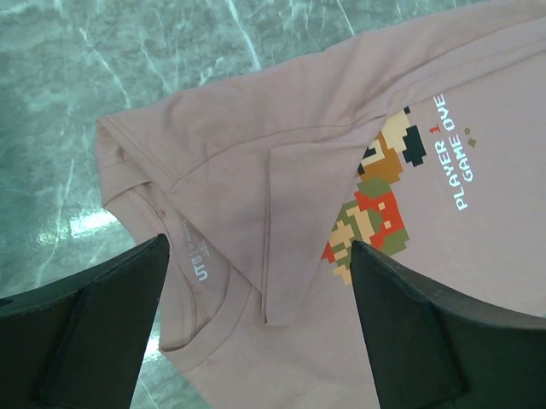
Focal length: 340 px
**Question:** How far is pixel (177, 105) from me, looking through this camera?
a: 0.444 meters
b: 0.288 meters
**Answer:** b

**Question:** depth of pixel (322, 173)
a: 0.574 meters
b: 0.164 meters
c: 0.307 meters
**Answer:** c

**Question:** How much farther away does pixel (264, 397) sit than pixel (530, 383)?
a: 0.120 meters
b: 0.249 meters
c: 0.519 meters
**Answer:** b

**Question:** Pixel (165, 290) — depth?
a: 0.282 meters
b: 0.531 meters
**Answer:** a

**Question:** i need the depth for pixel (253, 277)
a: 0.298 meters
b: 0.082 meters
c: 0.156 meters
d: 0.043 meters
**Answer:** a

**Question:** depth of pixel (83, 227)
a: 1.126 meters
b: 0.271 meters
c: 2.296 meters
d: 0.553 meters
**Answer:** b

